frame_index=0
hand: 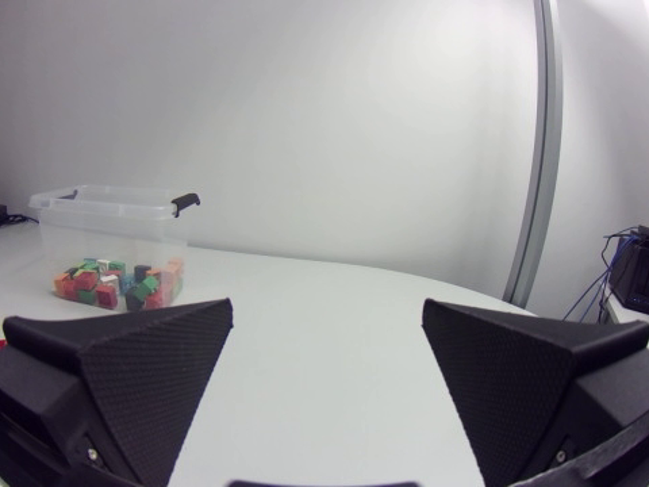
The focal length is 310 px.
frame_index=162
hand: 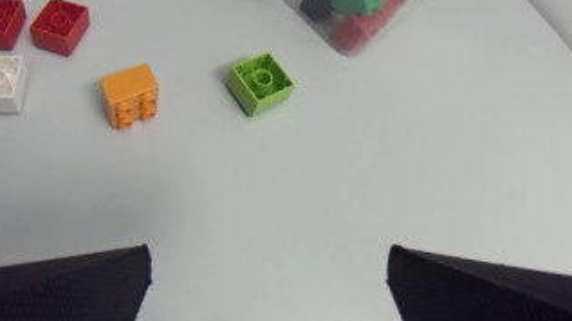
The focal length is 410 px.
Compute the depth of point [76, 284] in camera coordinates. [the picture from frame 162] 7.3 centimeters
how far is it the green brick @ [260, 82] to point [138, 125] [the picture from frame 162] 8.8 centimeters
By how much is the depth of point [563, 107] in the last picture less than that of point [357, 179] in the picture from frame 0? 36.3 centimeters
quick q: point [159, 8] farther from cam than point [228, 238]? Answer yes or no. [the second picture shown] Yes
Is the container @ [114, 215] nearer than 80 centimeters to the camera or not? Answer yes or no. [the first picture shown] Yes
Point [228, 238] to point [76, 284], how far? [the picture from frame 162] 16.7 centimeters
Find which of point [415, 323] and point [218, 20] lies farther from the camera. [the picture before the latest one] Point [218, 20]
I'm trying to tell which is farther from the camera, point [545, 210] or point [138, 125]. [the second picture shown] Point [545, 210]
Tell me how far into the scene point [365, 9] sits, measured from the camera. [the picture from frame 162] 27.8 centimeters
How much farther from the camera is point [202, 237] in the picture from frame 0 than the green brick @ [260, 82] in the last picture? 51.6 centimeters
